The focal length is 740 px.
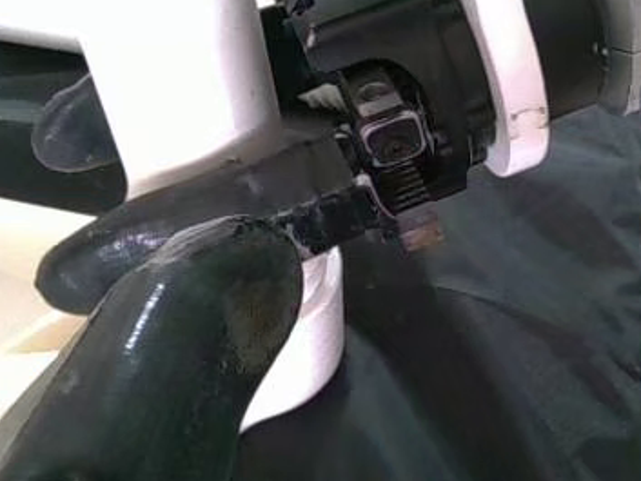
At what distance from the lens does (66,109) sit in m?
0.21

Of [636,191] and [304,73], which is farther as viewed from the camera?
[636,191]

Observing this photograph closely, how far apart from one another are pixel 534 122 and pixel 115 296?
0.372 feet

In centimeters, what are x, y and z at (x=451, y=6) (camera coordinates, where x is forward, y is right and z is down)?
(15.0, 2.7, -5.0)

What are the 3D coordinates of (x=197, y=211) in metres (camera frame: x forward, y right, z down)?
(0.150, -0.024, -0.006)

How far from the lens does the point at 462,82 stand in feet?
0.52

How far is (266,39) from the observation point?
16.8cm

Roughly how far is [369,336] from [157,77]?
13.5cm

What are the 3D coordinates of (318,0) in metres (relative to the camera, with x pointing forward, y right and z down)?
(0.157, 0.000, -0.052)

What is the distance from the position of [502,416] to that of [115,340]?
184 millimetres

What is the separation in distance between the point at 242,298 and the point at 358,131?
0.08 metres

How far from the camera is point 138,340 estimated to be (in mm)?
70

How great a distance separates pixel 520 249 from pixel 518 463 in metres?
0.10

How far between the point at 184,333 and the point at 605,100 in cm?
14.2

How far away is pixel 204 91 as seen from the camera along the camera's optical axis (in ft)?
0.51

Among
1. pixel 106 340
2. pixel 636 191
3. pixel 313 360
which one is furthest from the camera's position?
pixel 636 191

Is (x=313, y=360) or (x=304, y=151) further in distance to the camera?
(x=313, y=360)

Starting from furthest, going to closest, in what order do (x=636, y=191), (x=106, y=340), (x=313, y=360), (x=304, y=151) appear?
(x=636, y=191)
(x=313, y=360)
(x=304, y=151)
(x=106, y=340)

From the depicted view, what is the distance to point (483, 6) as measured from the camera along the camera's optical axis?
145mm

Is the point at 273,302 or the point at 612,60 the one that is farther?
the point at 612,60

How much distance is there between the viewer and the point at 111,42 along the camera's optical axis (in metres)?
0.15

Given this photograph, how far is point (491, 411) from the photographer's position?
0.23m

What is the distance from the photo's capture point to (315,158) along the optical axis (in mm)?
153
